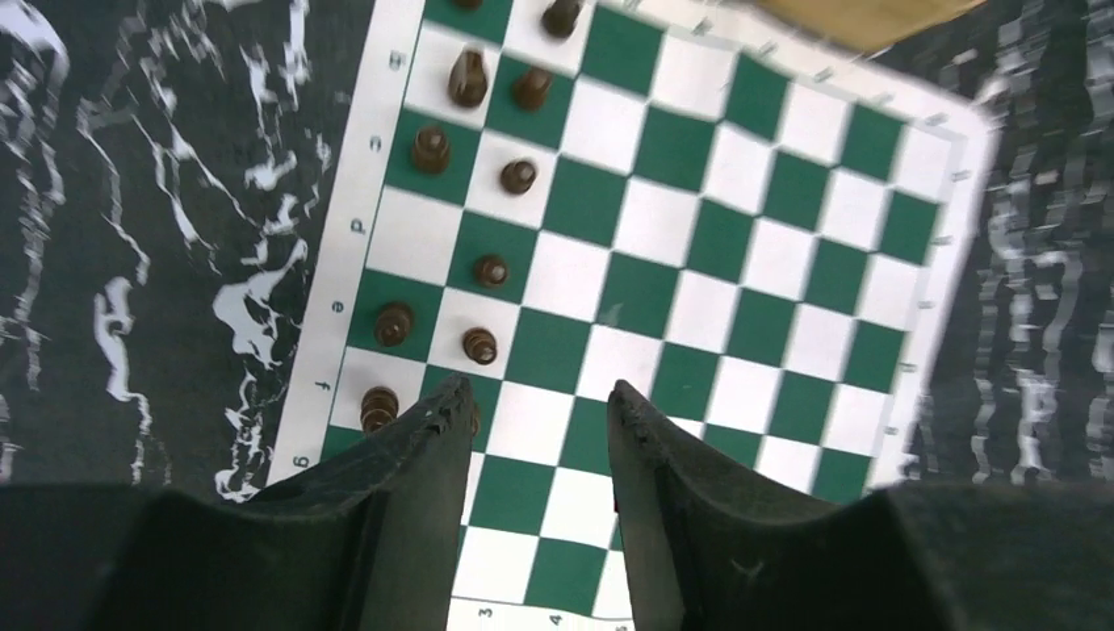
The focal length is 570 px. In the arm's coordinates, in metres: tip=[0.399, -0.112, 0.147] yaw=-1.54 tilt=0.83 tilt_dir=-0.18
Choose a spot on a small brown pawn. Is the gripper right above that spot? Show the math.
Small brown pawn: at (465, 75)
Spot straight below the gripper: (488, 344)
Gap right in the picture ~ -0.011 m
Gap up in the picture ~ 0.111 m
Picture right, in the arm's axes = (cos(yaw), sin(yaw)) = (cos(-1.54), sin(-1.54)) = (0.031, -1.000)
Picture up, in the arm's axes = (-sin(yaw), cos(yaw)) = (1.000, 0.031)
Move = gap right * picture right + gap up * picture up = -0.011 * (0.031, -1.000) + 0.111 * (1.000, 0.031) = (0.111, 0.014) m
Goal = tip + move = (0.399, -0.112) + (0.111, 0.014) = (0.510, -0.098) m
Length of the move = sqrt(0.111**2 + 0.014**2) = 0.112 m
Lined up (within 0.02 m)? 0.112 >= 0.02, so no
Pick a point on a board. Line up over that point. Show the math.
Board: at (732, 239)
Spot straight below the gripper: (488, 344)
Gap right in the picture ~ 0.128 m
Gap up in the picture ~ 0.049 m
Picture right, in the arm's axes = (cos(yaw), sin(yaw)) = (cos(-1.54), sin(-1.54)) = (0.031, -1.000)
Picture up, in the arm's axes = (-sin(yaw), cos(yaw)) = (1.000, 0.031)
Move = gap right * picture right + gap up * picture up = 0.128 * (0.031, -1.000) + 0.049 * (1.000, 0.031) = (0.053, -0.126) m
Goal = tip + move = (0.399, -0.112) + (0.053, -0.126) = (0.452, -0.238) m
Length of the move = sqrt(0.053**2 + (-0.126)**2) = 0.137 m
Lined up before moving (within 0.02 m)? 0.137 >= 0.02, so no
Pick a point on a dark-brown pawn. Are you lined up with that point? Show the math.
Dark-brown pawn: at (431, 150)
Spot straight below the gripper: (488, 344)
Gap right in the picture ~ -0.023 m
Gap up in the picture ~ 0.085 m
Picture right, in the arm's axes = (cos(yaw), sin(yaw)) = (cos(-1.54), sin(-1.54)) = (0.031, -1.000)
Picture up, in the arm's axes = (-sin(yaw), cos(yaw)) = (1.000, 0.031)
Move = gap right * picture right + gap up * picture up = -0.023 * (0.031, -1.000) + 0.085 * (1.000, 0.031) = (0.084, 0.026) m
Goal = tip + move = (0.399, -0.112) + (0.084, 0.026) = (0.483, -0.086) m
Length of the move = sqrt(0.084**2 + 0.026**2) = 0.088 m
Lined up (within 0.02 m)? 0.088 >= 0.02, so no
